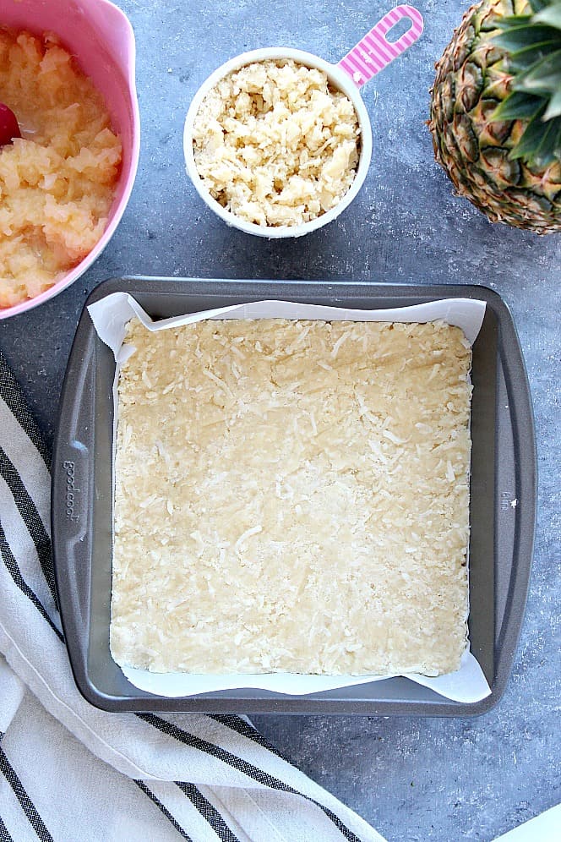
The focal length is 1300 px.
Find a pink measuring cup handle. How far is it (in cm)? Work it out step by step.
Position in the image: (380, 46)
Endpoints: (347, 75), (418, 11)
Span in pixels = √((418 - 347)² + (75 - 11)²) = 96 px
Physical span ≈ 5.5 cm
Depth = focal length × physical span / span in pixels = 1300 × 5.5 / 96 = 74.5 cm
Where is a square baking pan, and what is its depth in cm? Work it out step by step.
Position in the image: (487, 500)
Endpoints: (51, 507), (535, 494)
Span in pixels = √((535 - 51)² + (507 - 494)²) = 484 px
Physical span ≈ 27.5 cm
Depth = focal length × physical span / span in pixels = 1300 × 27.5 / 484 = 73.9 cm
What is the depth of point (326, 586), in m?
0.770
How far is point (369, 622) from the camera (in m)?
0.770
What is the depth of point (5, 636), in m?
0.779
